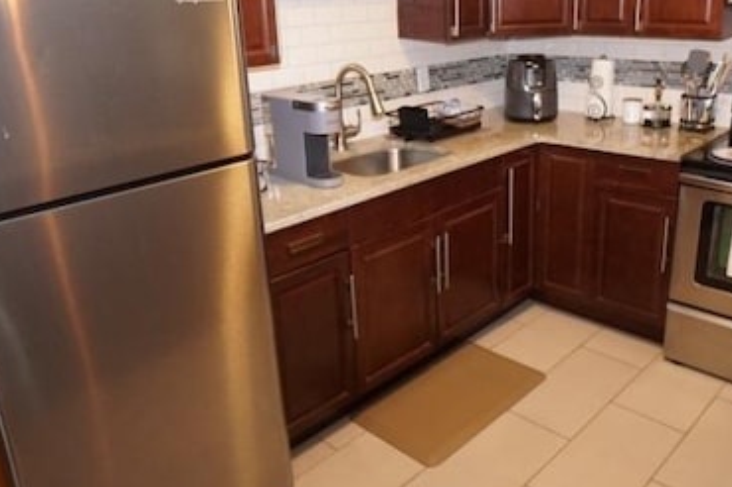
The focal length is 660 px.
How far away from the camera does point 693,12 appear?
261cm

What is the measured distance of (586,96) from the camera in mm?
3411

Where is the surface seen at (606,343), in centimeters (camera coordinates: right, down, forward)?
(112, 46, 298)

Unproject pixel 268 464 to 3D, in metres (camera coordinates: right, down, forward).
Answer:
(-0.28, 0.65, 2.05)

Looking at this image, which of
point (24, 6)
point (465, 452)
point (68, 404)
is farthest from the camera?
point (465, 452)

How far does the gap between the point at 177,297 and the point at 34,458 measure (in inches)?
17.7

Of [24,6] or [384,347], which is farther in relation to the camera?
[384,347]

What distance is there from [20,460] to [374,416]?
1343mm

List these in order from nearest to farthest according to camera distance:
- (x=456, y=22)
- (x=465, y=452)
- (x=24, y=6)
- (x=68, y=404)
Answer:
1. (x=24, y=6)
2. (x=68, y=404)
3. (x=465, y=452)
4. (x=456, y=22)

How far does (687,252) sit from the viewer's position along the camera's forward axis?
2597 millimetres

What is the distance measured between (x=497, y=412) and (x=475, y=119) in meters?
1.37

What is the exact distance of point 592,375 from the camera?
2.76 meters

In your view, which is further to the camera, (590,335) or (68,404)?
(590,335)

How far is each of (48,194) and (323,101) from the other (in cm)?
105

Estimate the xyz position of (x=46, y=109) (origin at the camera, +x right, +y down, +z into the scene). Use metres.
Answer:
(-0.65, -0.28, 1.40)

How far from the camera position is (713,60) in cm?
289

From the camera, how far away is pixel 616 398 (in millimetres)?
2596

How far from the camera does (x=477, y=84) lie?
349 cm

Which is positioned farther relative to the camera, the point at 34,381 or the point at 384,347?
the point at 384,347

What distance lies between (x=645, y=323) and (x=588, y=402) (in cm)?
56

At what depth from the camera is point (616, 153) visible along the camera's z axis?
2.73 m

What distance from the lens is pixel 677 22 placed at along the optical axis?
2670 mm

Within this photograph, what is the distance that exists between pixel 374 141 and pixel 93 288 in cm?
169
